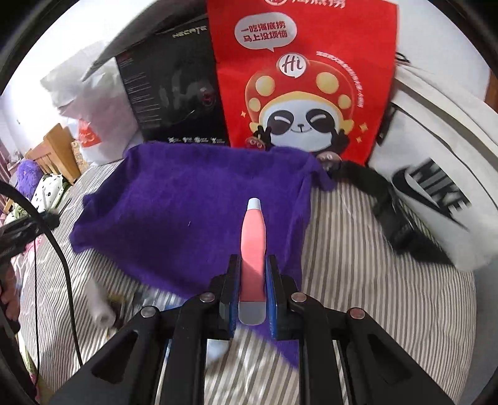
Q: Checking: how far is the pink pen-shaped tube from my camera right now in inches?
A: 4.1
Q: Looking at the pink pen-shaped tube, how wide is it in inches?
A: 0.6
Q: camera to the purple towel at (166, 217) distance pls
(Unit: inches)
A: 9.7
